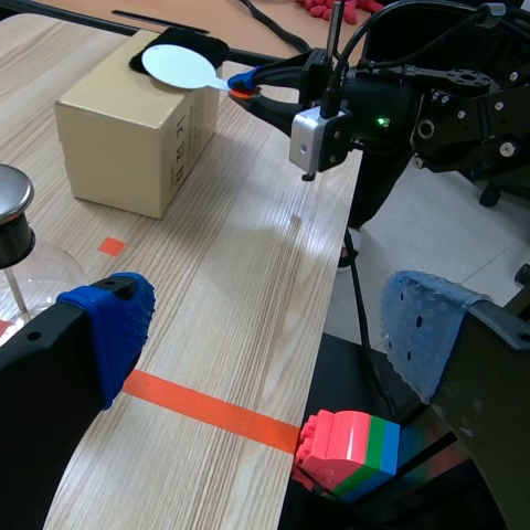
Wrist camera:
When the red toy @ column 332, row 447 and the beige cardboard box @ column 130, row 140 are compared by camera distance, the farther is the beige cardboard box.
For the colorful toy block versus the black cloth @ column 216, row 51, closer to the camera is the colorful toy block.
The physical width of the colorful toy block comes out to 6.1 cm.
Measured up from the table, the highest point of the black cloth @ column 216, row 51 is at 11.6 cm.
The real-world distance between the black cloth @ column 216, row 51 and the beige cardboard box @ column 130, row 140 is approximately 14.9 cm.
